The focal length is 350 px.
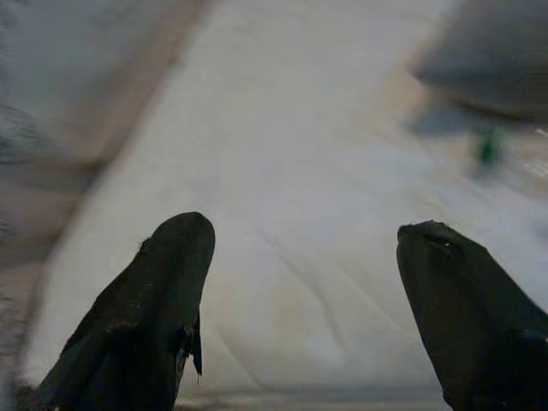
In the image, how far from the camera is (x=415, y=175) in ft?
1.16

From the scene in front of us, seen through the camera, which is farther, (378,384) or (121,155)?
(121,155)

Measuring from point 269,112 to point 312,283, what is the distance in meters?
0.27

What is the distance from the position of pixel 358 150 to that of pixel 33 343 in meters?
0.38

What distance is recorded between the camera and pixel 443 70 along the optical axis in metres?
0.33

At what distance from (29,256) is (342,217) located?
33.7 cm

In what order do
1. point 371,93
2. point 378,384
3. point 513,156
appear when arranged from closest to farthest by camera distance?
point 378,384, point 513,156, point 371,93

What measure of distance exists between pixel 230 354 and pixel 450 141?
309mm

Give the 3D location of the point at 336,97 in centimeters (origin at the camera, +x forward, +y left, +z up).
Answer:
(48.4, -8.2, 15.1)

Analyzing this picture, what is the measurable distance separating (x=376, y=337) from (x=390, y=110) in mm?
281

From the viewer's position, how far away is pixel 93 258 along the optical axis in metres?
0.37

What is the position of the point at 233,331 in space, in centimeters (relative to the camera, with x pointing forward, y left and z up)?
(29.8, 3.7, -10.7)

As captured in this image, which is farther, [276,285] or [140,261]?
[276,285]

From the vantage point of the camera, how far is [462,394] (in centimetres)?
7.0

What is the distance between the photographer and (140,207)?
408 mm

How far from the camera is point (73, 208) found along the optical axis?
44.6 centimetres

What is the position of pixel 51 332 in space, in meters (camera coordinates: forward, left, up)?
(0.324, 0.209, -0.117)

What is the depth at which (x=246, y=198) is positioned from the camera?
1.251ft

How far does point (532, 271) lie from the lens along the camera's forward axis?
274mm

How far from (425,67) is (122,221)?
35.9 centimetres

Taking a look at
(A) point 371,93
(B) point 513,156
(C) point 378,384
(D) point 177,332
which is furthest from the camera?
(A) point 371,93

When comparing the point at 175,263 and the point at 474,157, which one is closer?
the point at 175,263

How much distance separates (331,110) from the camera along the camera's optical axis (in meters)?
0.46
